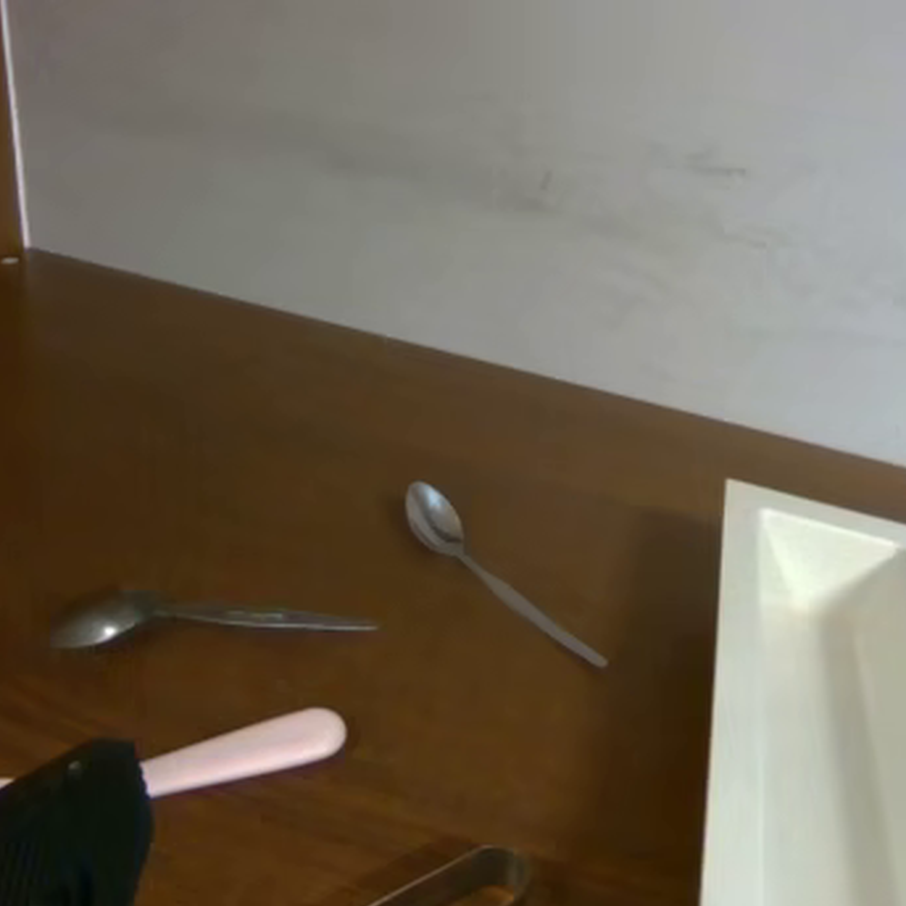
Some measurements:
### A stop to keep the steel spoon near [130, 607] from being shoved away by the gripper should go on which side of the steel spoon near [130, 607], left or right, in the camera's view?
Left

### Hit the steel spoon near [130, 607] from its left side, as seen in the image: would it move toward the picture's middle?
Yes

